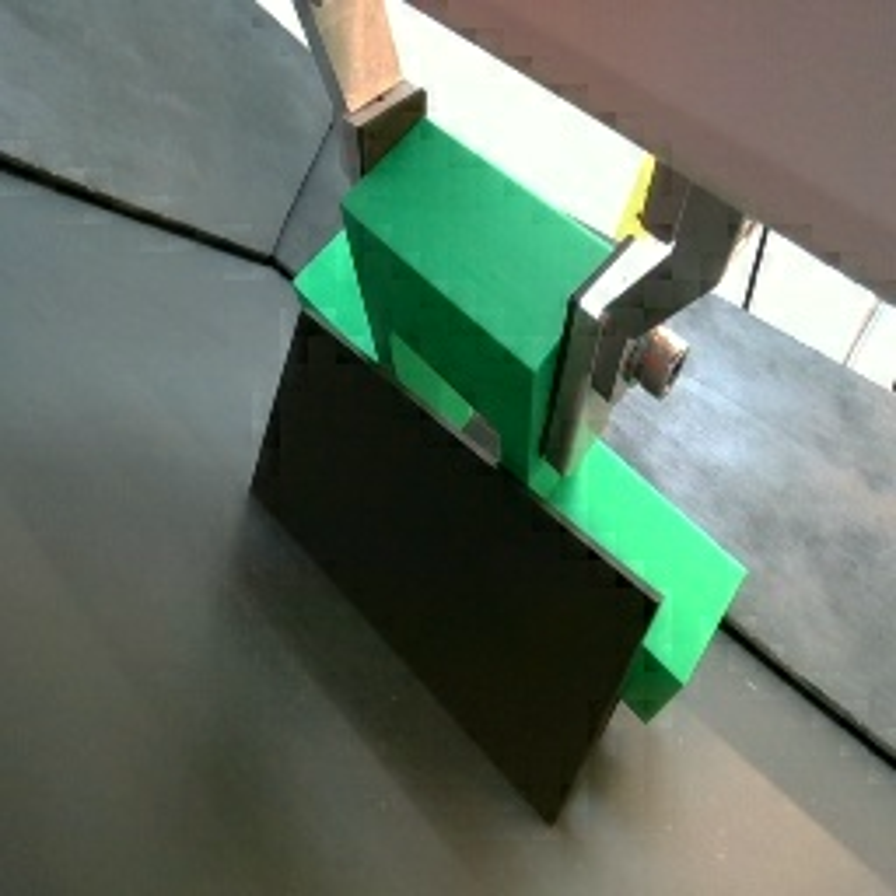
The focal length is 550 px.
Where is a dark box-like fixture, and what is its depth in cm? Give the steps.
Position in the image: (439, 603)
Opposite edges: (271, 421), (607, 717)
Size in pixels = sqrt((607 - 271)^2 + (717 - 421)^2) = 448 px
Actual size: about 11.7 cm
Distance = focal length * actual size / size in pixels = 550 * 11.7 / 448 = 14.4 cm
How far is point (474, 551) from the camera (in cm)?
14.1
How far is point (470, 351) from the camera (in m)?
0.17
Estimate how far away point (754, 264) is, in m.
0.48
